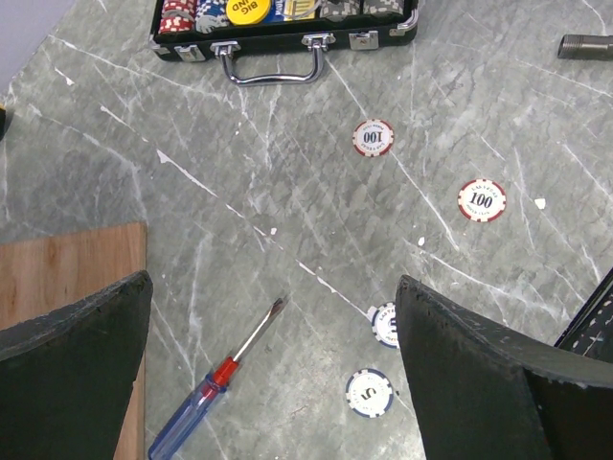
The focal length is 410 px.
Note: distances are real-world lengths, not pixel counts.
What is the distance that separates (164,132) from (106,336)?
410 millimetres

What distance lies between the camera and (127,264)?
43.0 cm

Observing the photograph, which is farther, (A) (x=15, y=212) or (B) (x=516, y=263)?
(A) (x=15, y=212)

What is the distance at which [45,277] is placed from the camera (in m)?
0.451

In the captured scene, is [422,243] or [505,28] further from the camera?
[505,28]

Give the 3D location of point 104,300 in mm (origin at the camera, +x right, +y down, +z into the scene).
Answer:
(-55, 19, 109)

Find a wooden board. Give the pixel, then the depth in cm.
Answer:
[67, 278], 44.4 cm

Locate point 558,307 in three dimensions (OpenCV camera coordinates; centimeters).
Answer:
(20.8, 6.4, 34.7)

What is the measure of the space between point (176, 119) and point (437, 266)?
330 mm

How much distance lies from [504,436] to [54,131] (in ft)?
1.943

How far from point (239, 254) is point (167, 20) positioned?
278mm

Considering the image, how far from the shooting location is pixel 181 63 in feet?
1.624

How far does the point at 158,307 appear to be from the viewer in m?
0.426

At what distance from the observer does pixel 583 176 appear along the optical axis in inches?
14.43

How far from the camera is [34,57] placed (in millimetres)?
556

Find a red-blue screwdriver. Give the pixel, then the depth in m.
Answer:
(211, 383), 0.371 m

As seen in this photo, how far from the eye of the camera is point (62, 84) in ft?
1.744

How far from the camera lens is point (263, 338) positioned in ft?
1.293

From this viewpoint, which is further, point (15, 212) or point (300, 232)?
point (15, 212)
